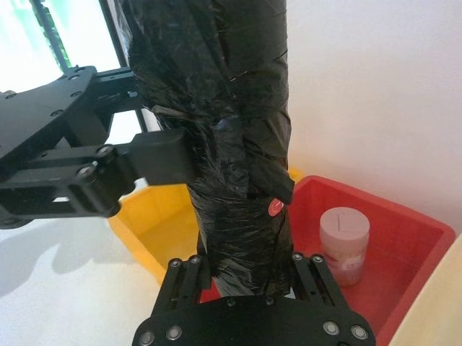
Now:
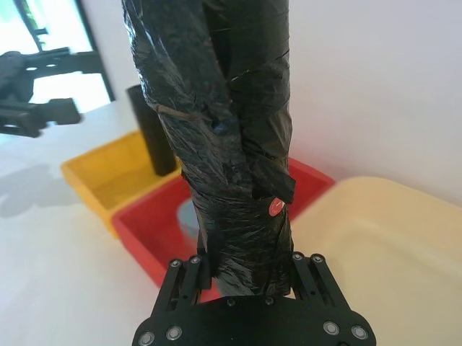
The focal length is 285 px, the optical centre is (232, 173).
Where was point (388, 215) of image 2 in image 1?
out of view
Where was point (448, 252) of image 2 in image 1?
out of view
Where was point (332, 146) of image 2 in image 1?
[397, 176]
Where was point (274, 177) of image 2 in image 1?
on the gripper
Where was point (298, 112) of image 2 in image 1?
[351, 138]
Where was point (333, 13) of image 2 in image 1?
[402, 23]
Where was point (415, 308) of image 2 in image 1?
out of view
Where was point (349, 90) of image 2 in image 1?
[422, 111]
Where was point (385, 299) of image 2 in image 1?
out of view
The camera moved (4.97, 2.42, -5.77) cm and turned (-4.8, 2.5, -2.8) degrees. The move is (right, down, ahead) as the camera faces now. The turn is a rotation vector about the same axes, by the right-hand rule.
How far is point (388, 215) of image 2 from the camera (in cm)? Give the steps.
Match in image 1: out of view, so can't triangulate
Depth ~ 36.5 cm
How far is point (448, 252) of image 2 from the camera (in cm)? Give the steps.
Match in image 1: out of view, so can't triangulate
Depth ~ 32.7 cm
